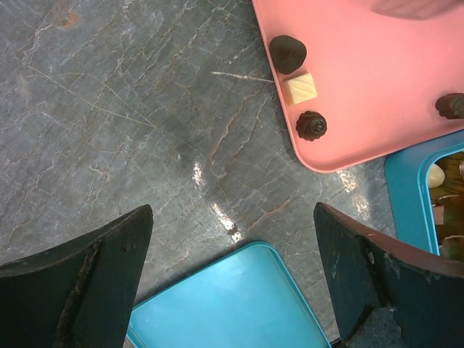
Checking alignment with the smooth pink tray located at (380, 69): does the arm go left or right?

Right.

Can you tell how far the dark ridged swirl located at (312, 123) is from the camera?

268 mm.

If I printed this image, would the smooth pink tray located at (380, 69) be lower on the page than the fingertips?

No.

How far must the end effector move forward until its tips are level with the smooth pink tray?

176 mm.

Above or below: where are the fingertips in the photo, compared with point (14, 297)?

Above.

